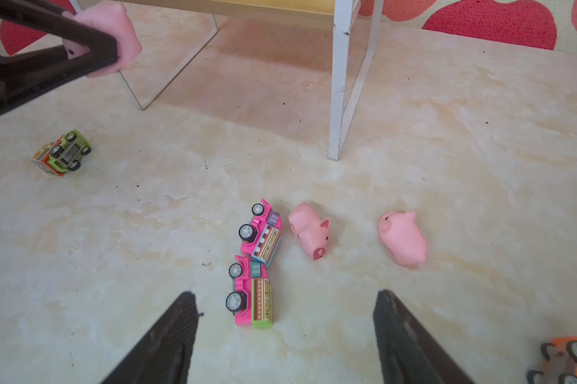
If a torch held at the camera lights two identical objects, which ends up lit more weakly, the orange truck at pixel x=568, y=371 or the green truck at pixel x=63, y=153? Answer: the green truck
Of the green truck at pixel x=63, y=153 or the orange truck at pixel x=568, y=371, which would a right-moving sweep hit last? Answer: the orange truck
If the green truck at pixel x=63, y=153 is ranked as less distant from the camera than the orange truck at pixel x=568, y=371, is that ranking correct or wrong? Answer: wrong
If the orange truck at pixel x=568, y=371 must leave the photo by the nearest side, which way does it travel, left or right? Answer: right
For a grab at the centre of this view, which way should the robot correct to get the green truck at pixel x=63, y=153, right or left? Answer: left
